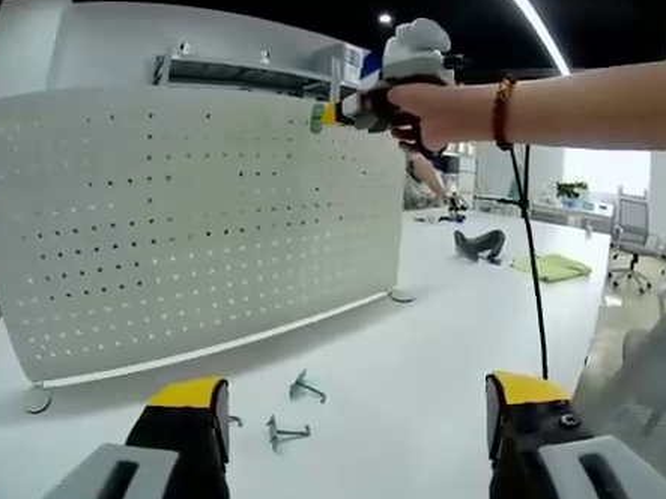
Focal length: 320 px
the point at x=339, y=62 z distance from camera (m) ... 2.641
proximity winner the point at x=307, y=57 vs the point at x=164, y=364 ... point at x=164, y=364
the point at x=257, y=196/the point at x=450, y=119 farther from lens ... point at x=257, y=196
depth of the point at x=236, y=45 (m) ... 2.500
